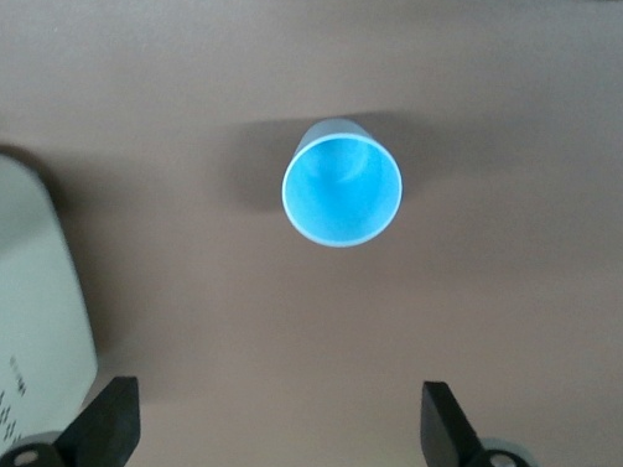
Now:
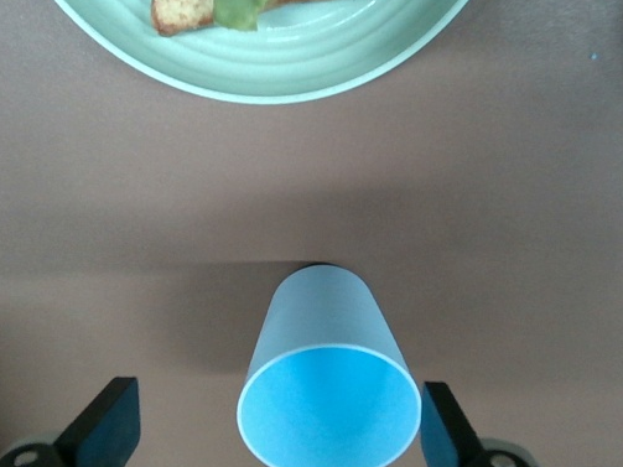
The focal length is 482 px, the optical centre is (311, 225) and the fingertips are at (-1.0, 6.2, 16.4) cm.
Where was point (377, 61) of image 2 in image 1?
out of view
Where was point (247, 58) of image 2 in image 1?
out of view
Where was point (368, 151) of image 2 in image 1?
[362, 28]
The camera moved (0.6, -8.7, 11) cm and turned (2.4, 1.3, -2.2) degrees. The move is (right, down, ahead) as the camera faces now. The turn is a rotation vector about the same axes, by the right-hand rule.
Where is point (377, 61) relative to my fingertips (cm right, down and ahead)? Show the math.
In image 1: out of view, so can't triangulate
Depth by eye ~ 19.7 cm
Right of the camera = (x - centre x) * depth / focal length = (377 - 311) * 19.7 / 482 = 2.7 cm
Down from the camera = (y - centre y) * depth / focal length = (61 - 225) * 19.7 / 482 = -6.7 cm
Offset = (right, down, depth) - fingertips = (2.7, -6.7, 19.7) - (-1.0, 6.2, 16.4) = (3.7, -12.9, 3.3) cm
Between the fingers? no
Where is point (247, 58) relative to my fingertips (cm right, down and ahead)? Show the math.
In image 1: out of view, so can't triangulate
Depth by eye ~ 21.0 cm
Right of the camera = (x - centre x) * depth / focal length = (247 - 311) * 21.0 / 482 = -2.8 cm
Down from the camera = (y - centre y) * depth / focal length = (58 - 225) * 21.0 / 482 = -7.3 cm
Offset = (right, down, depth) - fingertips = (-2.8, -7.3, 21.0) - (-1.0, 6.2, 16.4) = (-1.8, -13.5, 4.6) cm
Between the fingers? no
